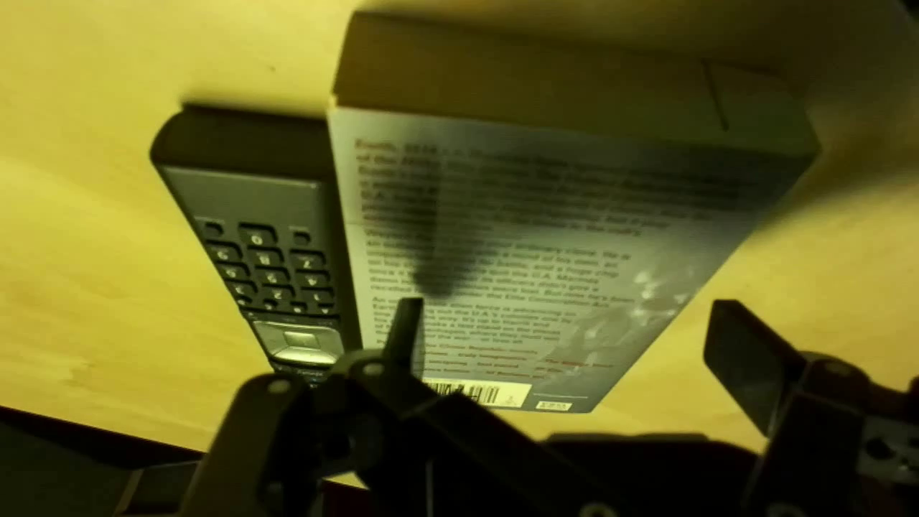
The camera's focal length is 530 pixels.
1. To end up at the book, should the black remote be nudged left or right?
right
2. Is the book narrow enough for fingers limited to a 200 mm opening? Answer yes or no.
yes
